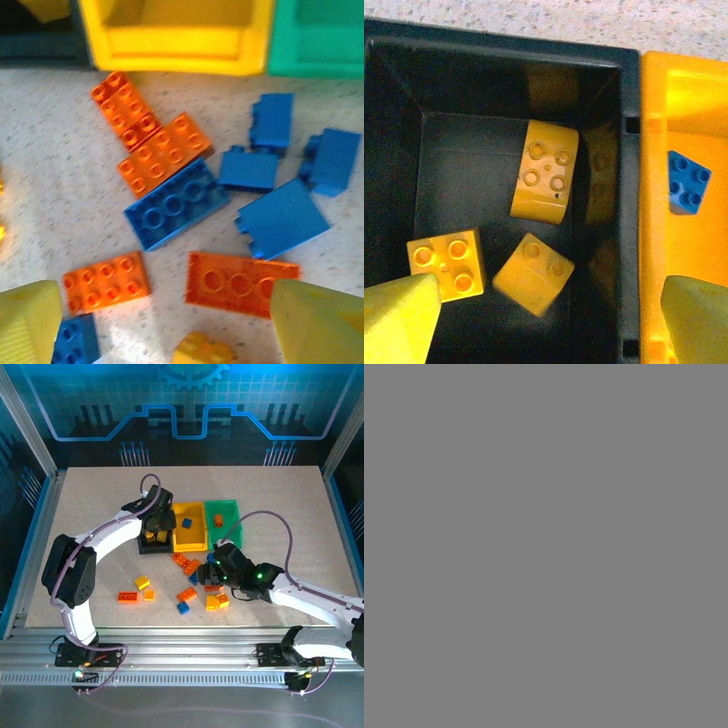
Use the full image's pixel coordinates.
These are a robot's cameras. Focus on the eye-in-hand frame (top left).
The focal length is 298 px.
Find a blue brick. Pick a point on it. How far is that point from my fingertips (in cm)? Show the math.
Where the fingertips would meet: at (165, 295), depth: about 9.3 cm
Blue brick: at (177, 205), depth: about 19.3 cm
Forward = object depth - fingertip depth = 19.3 - 9.3 = 10.0 cm
Right of the fingertips: about 0.9 cm
Down from the fingertips: about -2.2 cm
Distance = sqrt(forward^2 + right^2 + down^2) = sqrt(10.0^2 + 0.9^2 + (-2.2)^2) = 10.3 cm
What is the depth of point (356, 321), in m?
0.071
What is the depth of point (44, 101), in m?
0.272
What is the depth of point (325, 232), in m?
0.181
